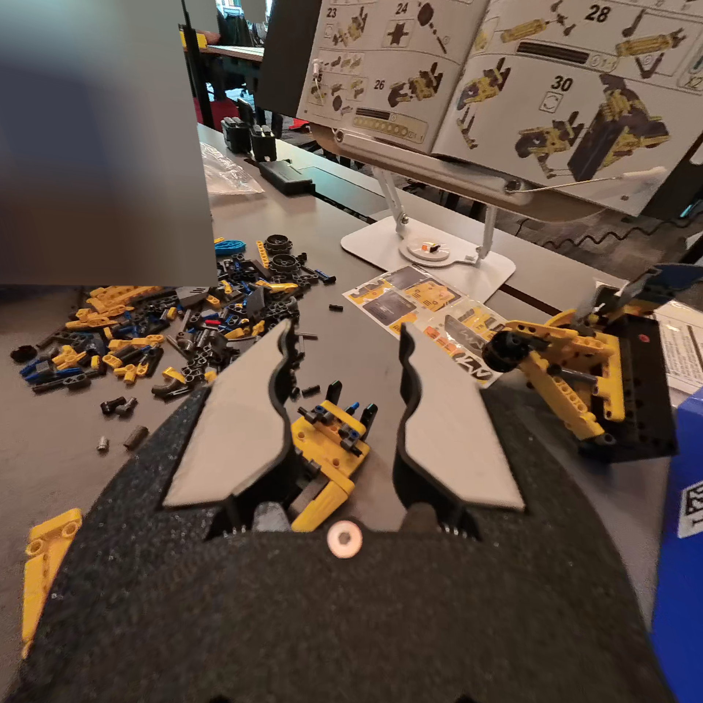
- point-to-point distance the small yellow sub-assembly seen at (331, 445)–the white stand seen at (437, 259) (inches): 12.3
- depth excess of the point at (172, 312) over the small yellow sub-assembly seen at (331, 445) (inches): 3.6
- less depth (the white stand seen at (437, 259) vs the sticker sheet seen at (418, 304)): sticker sheet
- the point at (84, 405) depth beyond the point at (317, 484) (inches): 1.8
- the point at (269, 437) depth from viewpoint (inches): 3.0
